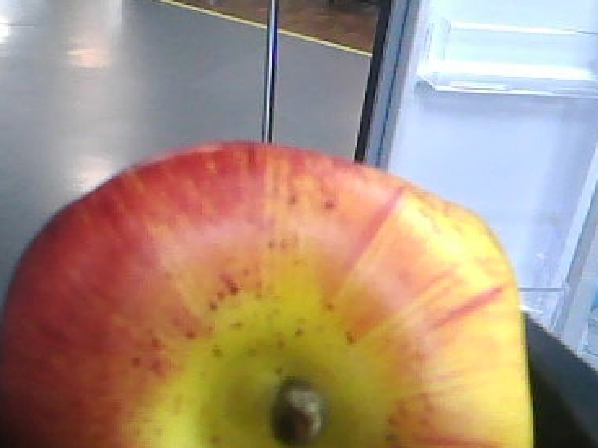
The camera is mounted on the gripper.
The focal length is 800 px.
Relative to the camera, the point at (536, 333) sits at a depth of 4.4 in.
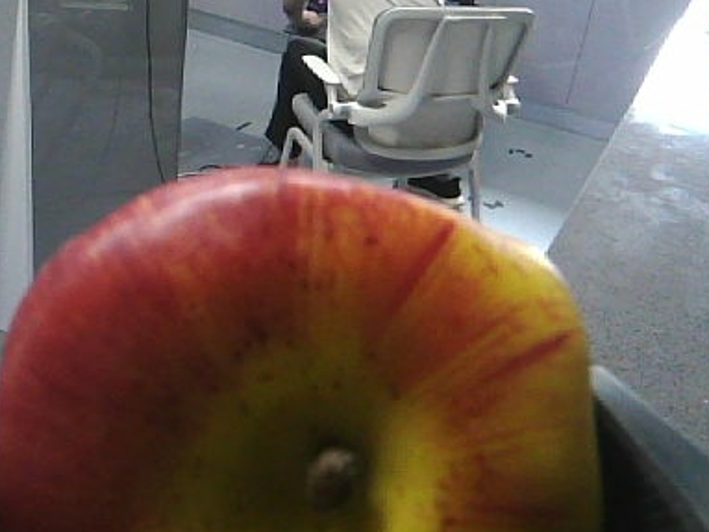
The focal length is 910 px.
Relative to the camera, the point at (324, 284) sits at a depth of 3.7 in.
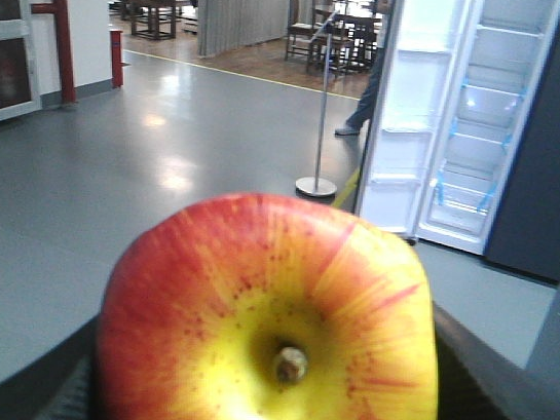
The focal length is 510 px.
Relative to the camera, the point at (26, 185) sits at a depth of 117.8 in.
